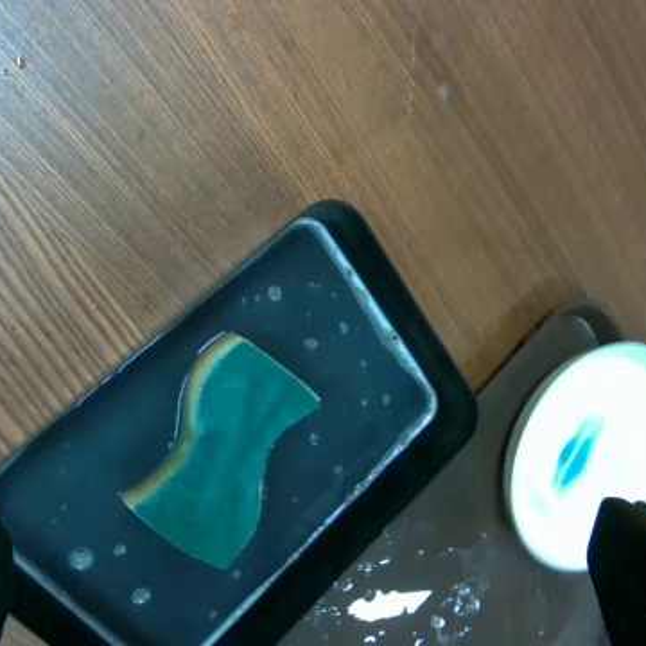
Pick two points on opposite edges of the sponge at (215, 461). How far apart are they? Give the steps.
Physical span ≈ 11.6 cm
Endpoints: (171, 543), (273, 359)
Span in the image = √((273 - 171)² + (543 - 359)²) = 210 px
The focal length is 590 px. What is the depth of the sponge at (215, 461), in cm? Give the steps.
Depth = focal length × physical span / span in the image = 590 × 11.6 / 210 = 32.6 cm
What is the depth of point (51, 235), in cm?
30.3
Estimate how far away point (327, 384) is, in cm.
37.2
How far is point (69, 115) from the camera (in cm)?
30.0
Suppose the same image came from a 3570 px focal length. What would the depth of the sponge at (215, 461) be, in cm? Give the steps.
Depth = focal length × physical span / span in the image = 3570 × 11.6 / 210 = 197.2 cm
